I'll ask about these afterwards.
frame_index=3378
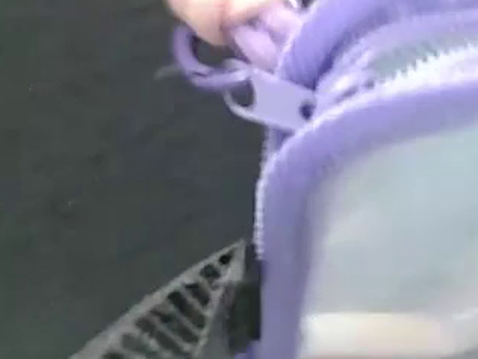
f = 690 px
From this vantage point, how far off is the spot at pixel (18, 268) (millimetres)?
337 millimeters.

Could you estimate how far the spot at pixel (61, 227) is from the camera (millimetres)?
348 millimeters.

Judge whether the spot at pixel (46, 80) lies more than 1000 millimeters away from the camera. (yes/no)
No.

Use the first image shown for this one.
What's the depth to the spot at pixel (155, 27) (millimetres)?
430 millimeters.

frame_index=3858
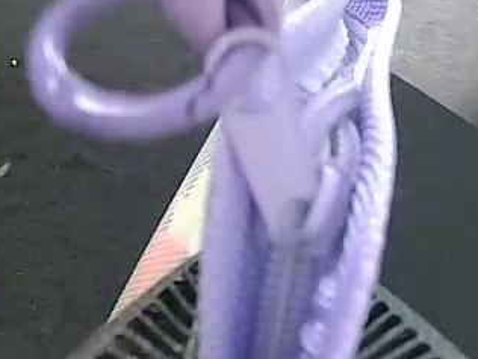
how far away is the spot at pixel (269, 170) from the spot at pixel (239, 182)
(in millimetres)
5 millimeters.

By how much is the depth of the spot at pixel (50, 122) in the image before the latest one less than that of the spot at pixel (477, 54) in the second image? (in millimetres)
245 millimeters.

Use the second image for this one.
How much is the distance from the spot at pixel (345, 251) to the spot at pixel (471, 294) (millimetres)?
303 millimeters.

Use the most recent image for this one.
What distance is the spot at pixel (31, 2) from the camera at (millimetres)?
510 millimeters.

